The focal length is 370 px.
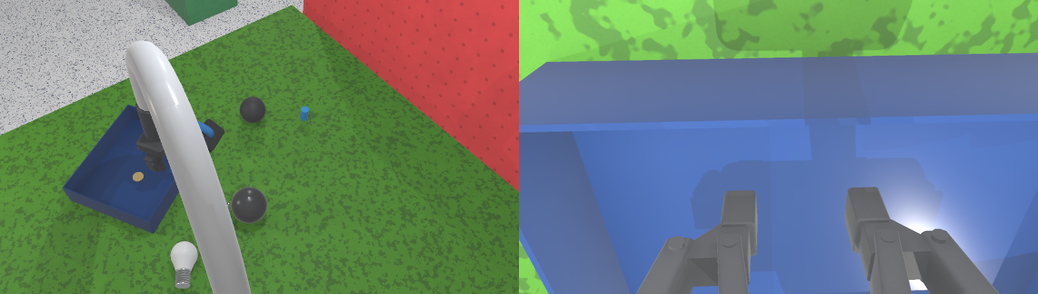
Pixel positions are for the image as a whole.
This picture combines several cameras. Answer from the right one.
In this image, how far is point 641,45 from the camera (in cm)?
13.3

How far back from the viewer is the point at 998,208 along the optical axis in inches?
6.99

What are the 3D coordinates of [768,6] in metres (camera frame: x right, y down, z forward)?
(-0.003, -0.048, 0.127)

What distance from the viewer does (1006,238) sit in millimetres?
189

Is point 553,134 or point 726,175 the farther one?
point 726,175

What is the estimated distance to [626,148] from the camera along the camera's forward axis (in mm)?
153

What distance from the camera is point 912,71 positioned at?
0.12 meters

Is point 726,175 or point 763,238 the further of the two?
point 763,238

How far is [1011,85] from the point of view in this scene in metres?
0.12

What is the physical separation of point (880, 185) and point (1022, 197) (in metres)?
0.07

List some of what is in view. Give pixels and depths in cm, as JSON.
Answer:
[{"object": "tray", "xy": [795, 173], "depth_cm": 16.2}]

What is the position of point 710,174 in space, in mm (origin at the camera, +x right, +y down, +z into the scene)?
(-29, 12, 161)

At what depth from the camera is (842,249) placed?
7.46 inches

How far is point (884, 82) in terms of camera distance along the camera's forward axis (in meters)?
0.12

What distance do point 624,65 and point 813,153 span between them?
80mm

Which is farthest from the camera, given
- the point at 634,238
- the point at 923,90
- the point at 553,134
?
the point at 634,238

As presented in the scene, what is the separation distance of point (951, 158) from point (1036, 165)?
4.0cm

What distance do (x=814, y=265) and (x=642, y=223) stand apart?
0.09 m
